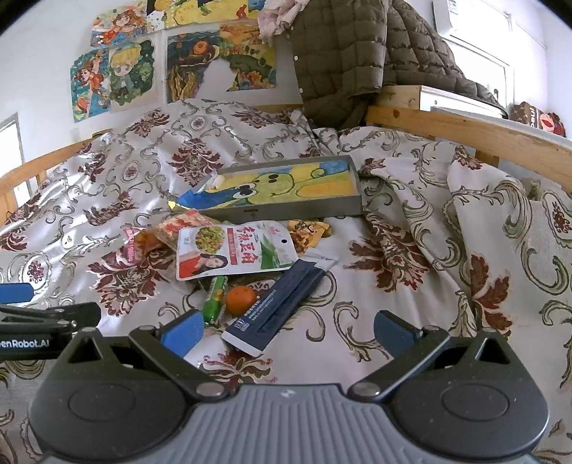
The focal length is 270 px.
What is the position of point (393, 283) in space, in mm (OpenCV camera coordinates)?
(124, 58, 287)

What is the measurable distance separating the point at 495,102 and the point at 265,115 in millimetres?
885

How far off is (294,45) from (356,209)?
839 mm

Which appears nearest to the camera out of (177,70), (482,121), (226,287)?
(226,287)

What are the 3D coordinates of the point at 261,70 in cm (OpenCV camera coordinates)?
(-11.8, -78.8, 111.8)

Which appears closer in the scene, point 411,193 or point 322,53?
point 411,193

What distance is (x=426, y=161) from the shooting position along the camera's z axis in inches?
16.97

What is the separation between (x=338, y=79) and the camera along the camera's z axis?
803 millimetres

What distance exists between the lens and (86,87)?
939 millimetres

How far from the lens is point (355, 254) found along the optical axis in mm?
343

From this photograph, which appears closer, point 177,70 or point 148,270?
point 148,270

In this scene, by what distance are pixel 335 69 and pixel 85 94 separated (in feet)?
4.033

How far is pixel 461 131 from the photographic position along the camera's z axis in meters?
0.410

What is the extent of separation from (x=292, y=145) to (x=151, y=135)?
1.540 ft

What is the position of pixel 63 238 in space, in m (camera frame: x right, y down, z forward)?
(-0.405, 0.004, 0.360)

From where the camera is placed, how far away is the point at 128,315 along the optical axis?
273 millimetres

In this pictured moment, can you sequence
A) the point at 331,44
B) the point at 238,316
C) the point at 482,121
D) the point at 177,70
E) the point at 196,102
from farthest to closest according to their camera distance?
1. the point at 177,70
2. the point at 196,102
3. the point at 331,44
4. the point at 482,121
5. the point at 238,316

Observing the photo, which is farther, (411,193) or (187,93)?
(187,93)

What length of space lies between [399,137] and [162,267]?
553 mm

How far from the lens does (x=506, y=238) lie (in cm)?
22.1

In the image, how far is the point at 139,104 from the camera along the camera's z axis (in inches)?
41.85

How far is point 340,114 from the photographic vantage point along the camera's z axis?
84.5 centimetres

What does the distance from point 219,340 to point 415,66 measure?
3.080 feet
